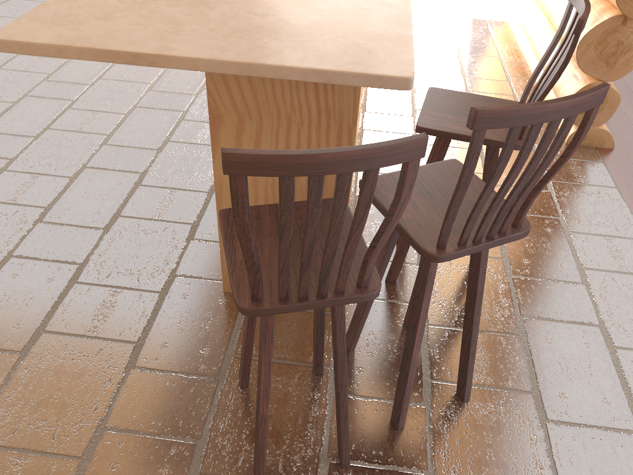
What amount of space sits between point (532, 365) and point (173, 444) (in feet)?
4.85

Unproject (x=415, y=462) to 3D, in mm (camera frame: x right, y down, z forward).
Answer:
(351, 803, 1953)

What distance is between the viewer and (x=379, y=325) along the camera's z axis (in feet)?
8.01

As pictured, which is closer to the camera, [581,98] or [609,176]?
[581,98]

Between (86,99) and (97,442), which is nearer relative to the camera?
(97,442)

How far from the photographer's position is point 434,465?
1949 mm

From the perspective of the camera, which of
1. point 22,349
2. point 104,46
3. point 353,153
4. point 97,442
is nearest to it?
point 353,153

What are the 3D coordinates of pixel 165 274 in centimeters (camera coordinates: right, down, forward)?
(-72, 18, 263)

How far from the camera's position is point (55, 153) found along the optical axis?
3410 mm

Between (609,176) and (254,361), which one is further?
(609,176)

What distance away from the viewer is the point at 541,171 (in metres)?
1.43

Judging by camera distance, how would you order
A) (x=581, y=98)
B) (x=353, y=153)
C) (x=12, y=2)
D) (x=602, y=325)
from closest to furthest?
(x=353, y=153), (x=581, y=98), (x=602, y=325), (x=12, y=2)

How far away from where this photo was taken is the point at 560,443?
2.04 m

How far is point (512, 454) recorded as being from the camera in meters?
2.00

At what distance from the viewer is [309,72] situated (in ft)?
4.84

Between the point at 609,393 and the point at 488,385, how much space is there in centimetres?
49

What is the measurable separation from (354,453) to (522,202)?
1071 mm

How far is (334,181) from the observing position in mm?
2101

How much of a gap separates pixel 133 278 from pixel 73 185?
910 millimetres

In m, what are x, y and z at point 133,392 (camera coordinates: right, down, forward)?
(-0.71, 0.60, 2.12)

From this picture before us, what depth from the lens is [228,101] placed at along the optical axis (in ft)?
6.36

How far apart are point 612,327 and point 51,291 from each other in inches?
101

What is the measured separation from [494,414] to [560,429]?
244mm
